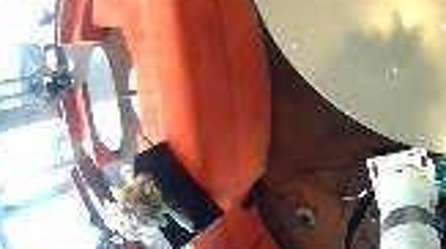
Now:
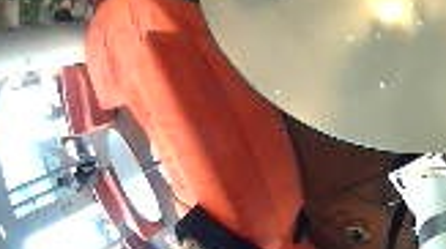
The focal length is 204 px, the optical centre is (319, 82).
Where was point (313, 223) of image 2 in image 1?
[266, 194]
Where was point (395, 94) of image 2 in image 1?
[400, 81]
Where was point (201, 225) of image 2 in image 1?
[161, 163]
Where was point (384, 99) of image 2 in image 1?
[389, 83]
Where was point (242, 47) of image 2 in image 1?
out of view
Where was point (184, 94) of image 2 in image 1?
[187, 27]
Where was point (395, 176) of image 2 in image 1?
[373, 163]
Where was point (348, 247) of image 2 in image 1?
[293, 228]
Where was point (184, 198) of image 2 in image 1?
[150, 133]
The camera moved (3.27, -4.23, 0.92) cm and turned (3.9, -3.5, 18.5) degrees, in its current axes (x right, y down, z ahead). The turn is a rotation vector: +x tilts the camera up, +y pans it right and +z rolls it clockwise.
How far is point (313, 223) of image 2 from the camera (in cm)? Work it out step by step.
Match in image 1: (266, 194)
Lens distortion: too large to triangulate
Estimated depth: about 130.4 cm
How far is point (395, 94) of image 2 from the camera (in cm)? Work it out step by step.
Match in image 1: (400, 81)
Lens distortion: small
With the camera's turn undone = (400, 81) rotated by (-3.9, 3.5, -18.5) degrees = (412, 66)
Shift in y = 66 - 94 = -28 px
Pixels from centre = 66 - 82 = -16 px
Depth = (focal length * move down - pixels from centre * move ahead) / shift = (204 * (-4.23) - (-16) * 0.92) / (-28) = (-862.92 - (-14.72)) / (-28) = -848.2 / (-28) = 30.3 cm
